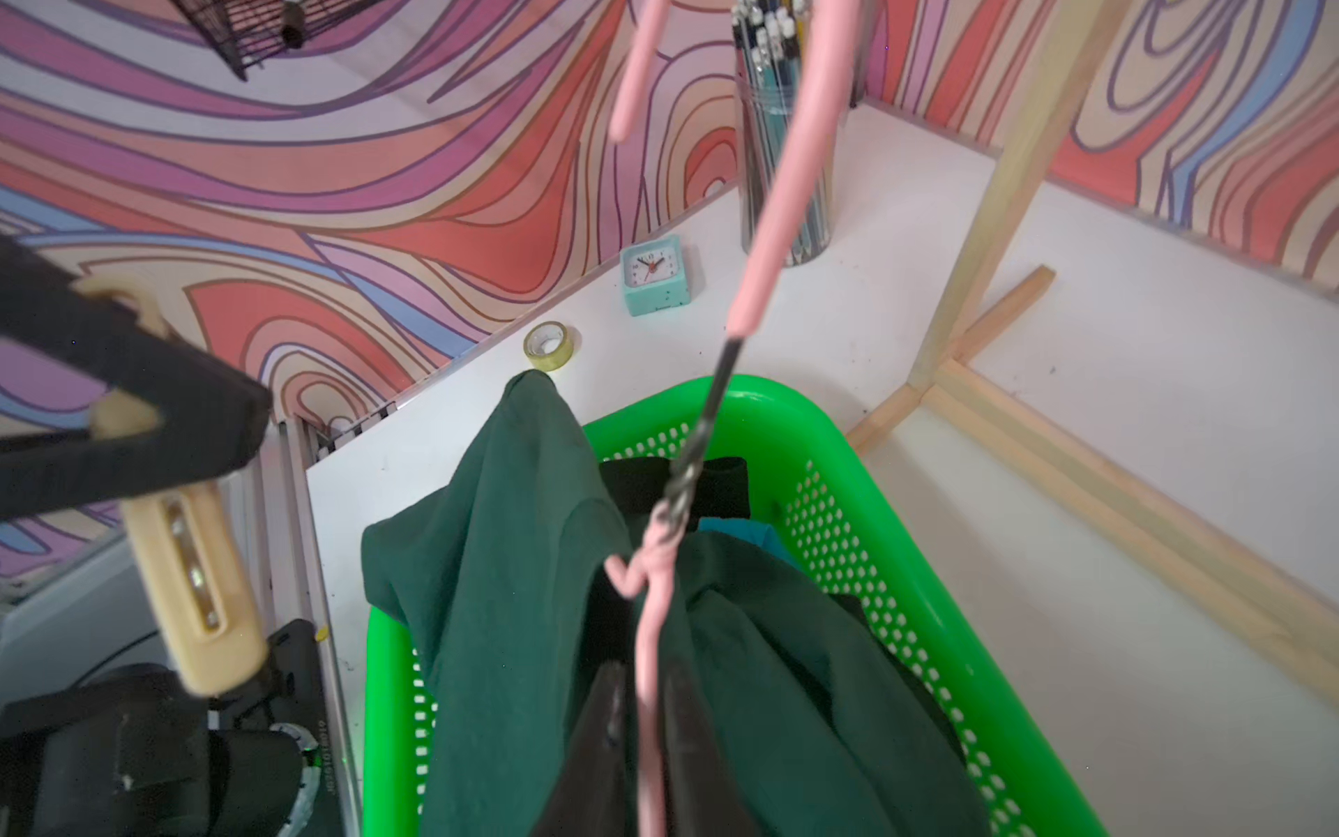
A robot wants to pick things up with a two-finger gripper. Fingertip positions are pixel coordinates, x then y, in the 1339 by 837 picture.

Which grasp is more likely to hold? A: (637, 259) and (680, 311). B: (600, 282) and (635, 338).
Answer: A

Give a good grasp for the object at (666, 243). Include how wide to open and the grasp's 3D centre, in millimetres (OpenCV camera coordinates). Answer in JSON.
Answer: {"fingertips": [[616, 294], [696, 272]], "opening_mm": 80, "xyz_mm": [9, -122, 455]}

